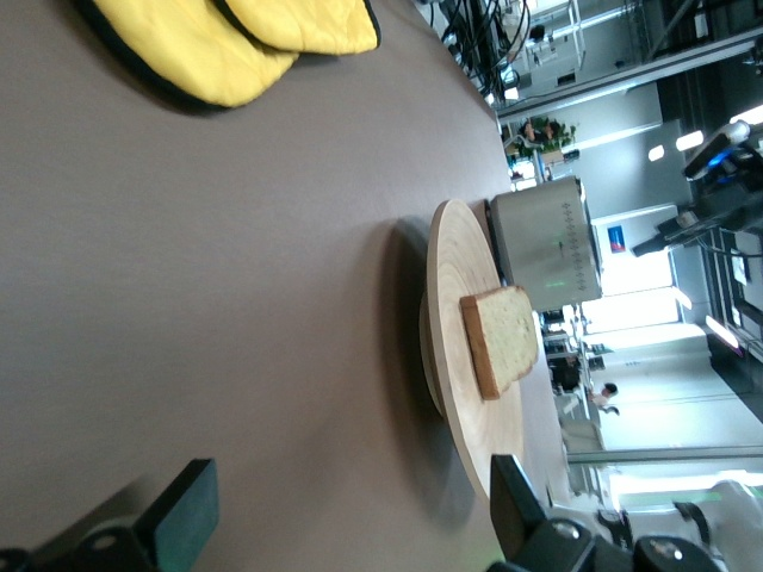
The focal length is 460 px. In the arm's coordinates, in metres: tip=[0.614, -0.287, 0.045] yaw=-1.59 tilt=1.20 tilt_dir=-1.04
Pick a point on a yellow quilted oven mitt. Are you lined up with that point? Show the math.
Yellow quilted oven mitt: at (318, 26)
Going straight down, the gripper lands at: (237, 470)
Gap right in the image: about -0.009 m (as if seen from straight overhead; perspective puts the point's pixel right of the landing spot)
Gap up in the image: about 0.233 m
Image right, in the arm's axes = (cos(yaw), sin(yaw)) = (cos(-1.59), sin(-1.59)) = (-0.019, -1.000)
Image up, in the arm's axes = (-sin(yaw), cos(yaw)) = (1.000, -0.019)
Move = gap right * image right + gap up * image up = -0.009 * (-0.019, -1.000) + 0.233 * (1.000, -0.019) = (0.233, 0.005) m
New position = tip + move = (0.614, -0.287) + (0.233, 0.005) = (0.847, -0.282) m
Distance to move = sqrt(0.233^2 + 0.005^2) = 0.233 m
Lined up (within 0.02 m)? 0.233 >= 0.02, so no
